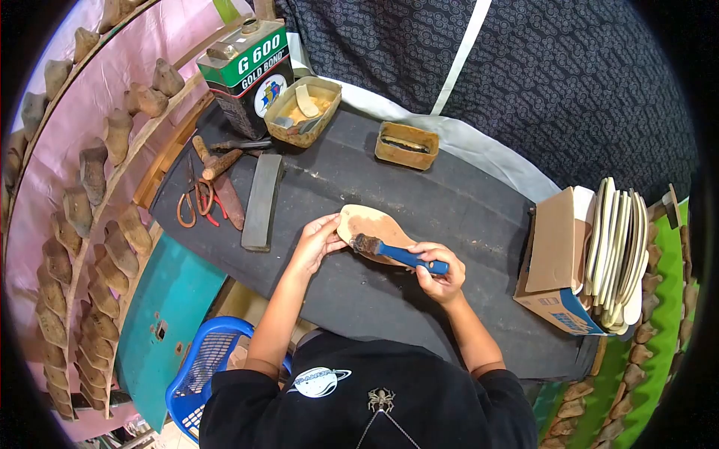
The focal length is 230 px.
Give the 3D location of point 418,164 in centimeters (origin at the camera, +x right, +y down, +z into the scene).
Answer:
(13.5, -12.8, 45.7)

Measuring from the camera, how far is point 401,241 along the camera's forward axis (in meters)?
0.398

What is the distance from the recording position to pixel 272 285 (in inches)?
15.86

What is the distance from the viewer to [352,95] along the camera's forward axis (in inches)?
25.88

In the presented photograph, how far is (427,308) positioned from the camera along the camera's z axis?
40.7 cm

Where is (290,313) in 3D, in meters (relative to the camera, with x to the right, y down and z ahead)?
(-0.105, 0.147, 0.357)

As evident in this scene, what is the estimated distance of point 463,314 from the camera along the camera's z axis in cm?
31.7

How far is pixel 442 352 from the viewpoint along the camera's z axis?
0.375 meters

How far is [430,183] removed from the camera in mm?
493

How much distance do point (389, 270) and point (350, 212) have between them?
0.133m

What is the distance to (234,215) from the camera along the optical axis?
42.2cm

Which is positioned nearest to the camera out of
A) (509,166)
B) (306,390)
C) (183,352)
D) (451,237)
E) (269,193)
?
(306,390)

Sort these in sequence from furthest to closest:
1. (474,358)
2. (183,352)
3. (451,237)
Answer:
(183,352)
(451,237)
(474,358)

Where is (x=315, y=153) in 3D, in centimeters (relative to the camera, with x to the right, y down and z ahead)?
(-8.9, -16.7, 51.6)

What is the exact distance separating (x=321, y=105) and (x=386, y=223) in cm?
34.8

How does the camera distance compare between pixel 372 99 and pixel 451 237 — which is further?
pixel 372 99

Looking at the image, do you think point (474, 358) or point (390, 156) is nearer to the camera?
point (474, 358)

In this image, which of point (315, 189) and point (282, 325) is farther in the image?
point (315, 189)

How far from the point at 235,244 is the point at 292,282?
0.160 m

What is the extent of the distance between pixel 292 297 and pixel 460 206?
404mm

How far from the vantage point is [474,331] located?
318mm

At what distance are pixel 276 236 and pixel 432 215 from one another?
33.5 centimetres

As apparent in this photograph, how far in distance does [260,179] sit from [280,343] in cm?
30.9
